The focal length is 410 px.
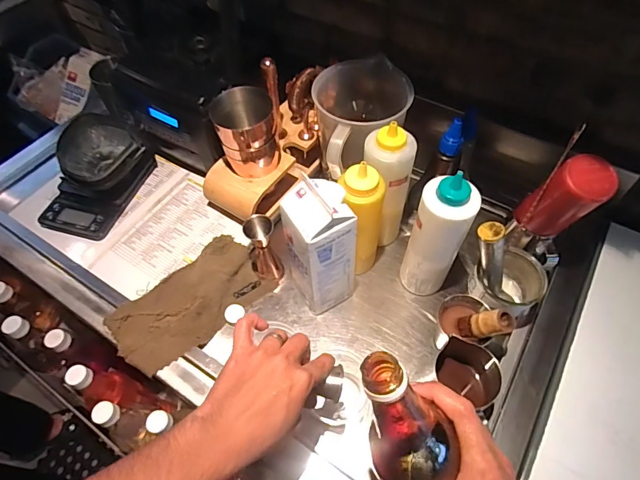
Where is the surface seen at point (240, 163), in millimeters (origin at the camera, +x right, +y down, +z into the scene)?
(-125, -122, 648)

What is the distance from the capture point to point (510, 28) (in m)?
0.603

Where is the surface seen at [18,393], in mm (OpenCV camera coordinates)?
(-1066, 543, 1446)

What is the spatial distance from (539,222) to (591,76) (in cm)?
22.8

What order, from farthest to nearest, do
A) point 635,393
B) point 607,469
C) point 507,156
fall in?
point 507,156, point 635,393, point 607,469

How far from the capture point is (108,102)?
0.788m

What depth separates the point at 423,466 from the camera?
1.066ft

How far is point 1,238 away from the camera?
0.705 metres

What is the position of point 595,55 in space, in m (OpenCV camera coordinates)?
(0.381, -0.255, 0.566)

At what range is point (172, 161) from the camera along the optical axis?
79.1cm

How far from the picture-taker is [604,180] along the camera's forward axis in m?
0.482

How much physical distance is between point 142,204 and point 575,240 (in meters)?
0.725

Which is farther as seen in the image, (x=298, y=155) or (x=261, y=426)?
(x=298, y=155)

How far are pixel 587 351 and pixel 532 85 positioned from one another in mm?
407

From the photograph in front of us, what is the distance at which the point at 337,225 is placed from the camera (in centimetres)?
47.3

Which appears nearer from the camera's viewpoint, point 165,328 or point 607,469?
point 607,469

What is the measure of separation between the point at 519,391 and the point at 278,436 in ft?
1.169

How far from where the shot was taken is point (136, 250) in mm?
674

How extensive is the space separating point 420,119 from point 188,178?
1.443 feet

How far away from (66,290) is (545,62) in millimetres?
805

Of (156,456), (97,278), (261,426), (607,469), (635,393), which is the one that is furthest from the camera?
(97,278)

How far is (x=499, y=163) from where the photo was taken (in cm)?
75.6

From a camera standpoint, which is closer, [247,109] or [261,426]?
[261,426]
